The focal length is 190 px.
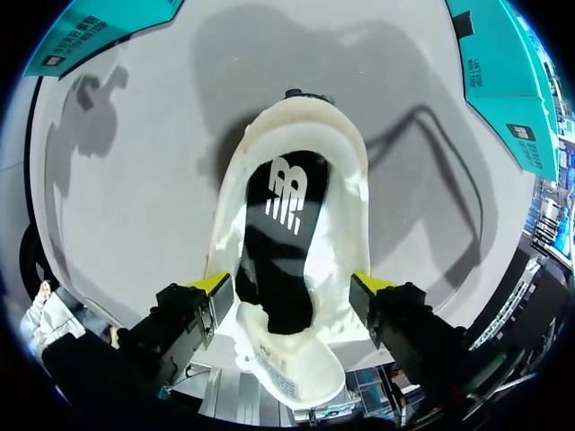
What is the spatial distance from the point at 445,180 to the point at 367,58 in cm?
17.7

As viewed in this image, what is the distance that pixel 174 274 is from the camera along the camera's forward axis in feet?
0.670

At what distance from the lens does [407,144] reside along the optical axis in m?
0.172

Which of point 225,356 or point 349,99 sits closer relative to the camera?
point 349,99

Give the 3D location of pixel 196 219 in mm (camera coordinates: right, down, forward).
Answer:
(-101, 13, 184)

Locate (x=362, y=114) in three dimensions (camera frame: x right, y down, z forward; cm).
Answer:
(6.9, -9.0, 16.2)

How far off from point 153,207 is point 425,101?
0.339 meters

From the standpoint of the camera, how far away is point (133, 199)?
6.75 inches

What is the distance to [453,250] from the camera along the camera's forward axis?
227 millimetres

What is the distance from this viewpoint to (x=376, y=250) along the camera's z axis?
0.689ft

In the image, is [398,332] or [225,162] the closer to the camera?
[398,332]

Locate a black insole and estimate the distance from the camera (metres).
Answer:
(278,260), 0.155 metres

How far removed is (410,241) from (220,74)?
288 millimetres

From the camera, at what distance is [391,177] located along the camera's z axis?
18.3 cm

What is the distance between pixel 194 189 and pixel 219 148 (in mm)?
49

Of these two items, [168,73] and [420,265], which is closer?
[168,73]

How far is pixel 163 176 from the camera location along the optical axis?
168 millimetres

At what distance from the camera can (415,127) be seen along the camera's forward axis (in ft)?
0.547
